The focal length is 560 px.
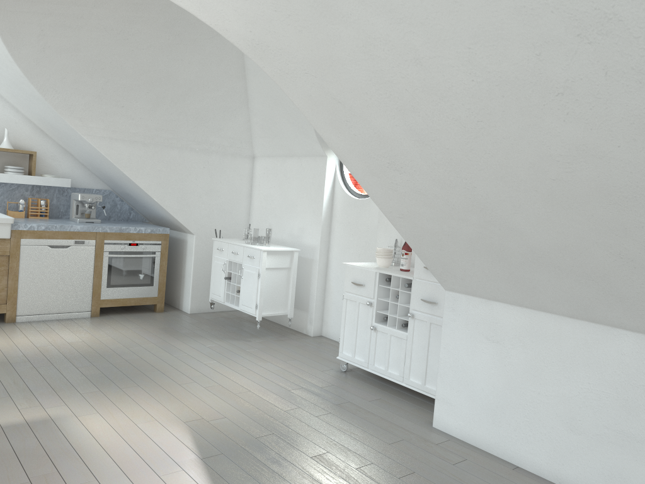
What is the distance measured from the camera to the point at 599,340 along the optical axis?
2878 millimetres

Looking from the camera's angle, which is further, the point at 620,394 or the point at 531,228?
the point at 620,394

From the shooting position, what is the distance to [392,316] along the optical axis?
435 cm

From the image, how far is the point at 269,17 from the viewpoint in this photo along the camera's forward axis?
90.2 inches

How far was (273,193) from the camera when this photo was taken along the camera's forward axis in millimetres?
6456

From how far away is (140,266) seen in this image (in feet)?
20.2

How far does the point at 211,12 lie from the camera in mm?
2491

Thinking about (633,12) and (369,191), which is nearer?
(633,12)

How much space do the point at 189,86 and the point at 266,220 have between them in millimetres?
1812

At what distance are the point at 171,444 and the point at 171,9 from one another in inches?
130

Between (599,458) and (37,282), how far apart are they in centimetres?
502

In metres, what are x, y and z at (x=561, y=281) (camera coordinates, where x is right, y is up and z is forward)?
(1.17, -0.28, 2.74)

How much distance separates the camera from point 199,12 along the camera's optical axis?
8.34 feet

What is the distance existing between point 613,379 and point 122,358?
3.57m

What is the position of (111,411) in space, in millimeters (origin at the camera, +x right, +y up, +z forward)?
(-1326, -1166, 3502)

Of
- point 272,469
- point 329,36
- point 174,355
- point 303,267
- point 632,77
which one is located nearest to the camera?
point 632,77

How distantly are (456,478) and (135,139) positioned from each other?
4.48 m

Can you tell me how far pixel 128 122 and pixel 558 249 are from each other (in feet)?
14.8

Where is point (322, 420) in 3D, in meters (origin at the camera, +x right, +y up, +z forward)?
(0.00, -1.27, 3.63)

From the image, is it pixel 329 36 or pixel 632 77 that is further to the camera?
pixel 329 36

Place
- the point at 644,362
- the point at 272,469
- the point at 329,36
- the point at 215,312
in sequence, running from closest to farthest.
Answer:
the point at 329,36, the point at 644,362, the point at 272,469, the point at 215,312

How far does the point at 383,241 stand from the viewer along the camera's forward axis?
5077 mm

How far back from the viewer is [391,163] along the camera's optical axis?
2.71m
